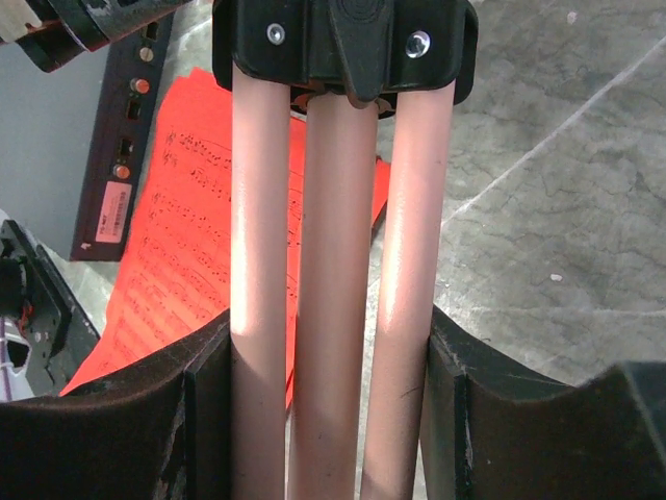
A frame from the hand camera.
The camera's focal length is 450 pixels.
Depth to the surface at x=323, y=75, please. About 9.8 cm
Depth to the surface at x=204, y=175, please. About 32.6 cm
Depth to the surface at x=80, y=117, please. About 35.9 cm
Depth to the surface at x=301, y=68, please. About 9.9 cm
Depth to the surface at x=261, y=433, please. About 10.6 cm
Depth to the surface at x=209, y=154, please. About 32.2 cm
